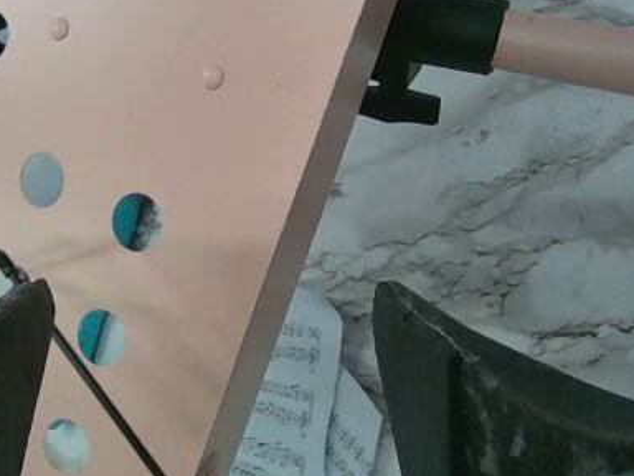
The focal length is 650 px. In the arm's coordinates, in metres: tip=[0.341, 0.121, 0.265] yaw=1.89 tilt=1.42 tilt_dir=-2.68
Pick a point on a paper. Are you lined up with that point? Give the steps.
Paper: at (355, 423)
Going straight down, the gripper lands at: (576, 427)
Error right in the picture ~ -0.120 m
Error up in the picture ~ 0.017 m
Picture right, in the arm's axes = (cos(yaw), sin(yaw)) = (cos(1.89), sin(1.89)) = (-0.314, 0.949)
Picture up, in the arm's axes = (-sin(yaw), cos(yaw)) = (-0.949, -0.314)
Move = error right * picture right + error up * picture up = -0.120 * (-0.314, 0.949) + 0.017 * (-0.949, -0.314) = (0.022, -0.119) m
New position = tip + move = (0.341, 0.121) + (0.022, -0.119) = (0.363, 0.002) m
Length of the move = sqrt(0.022**2 + (-0.119)**2) = 0.121 m
Lined up (within 0.02 m)? 0.121 >= 0.02, so no
